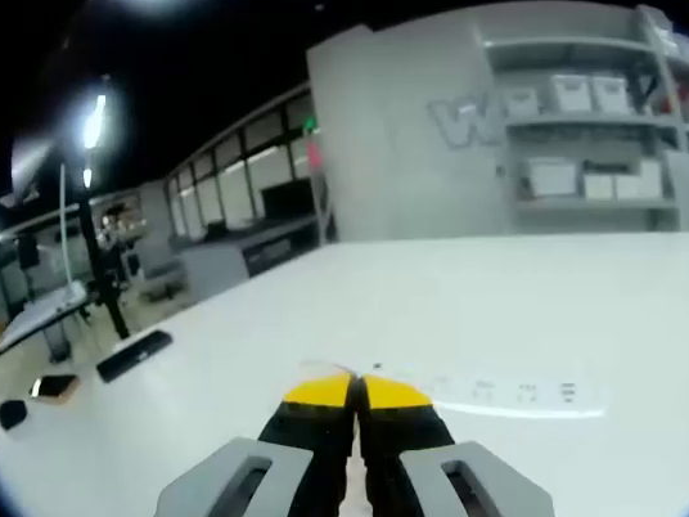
How far away does point (160,275) sit from the point where this was shot? 8.0 ft
How far away does point (408,356) sit from the point where this was shot? 1.0 ft
How far away does point (328,107) sit from the point where this was shot? 7.8 ft
How far away does point (554,252) sit from the point where this was shot? 1.6 ft
How far away does point (304,193) sit from the point where this was shot? 9.7 ft
How far away does point (522,58) sit from the point where this was shot? 4.2 ft
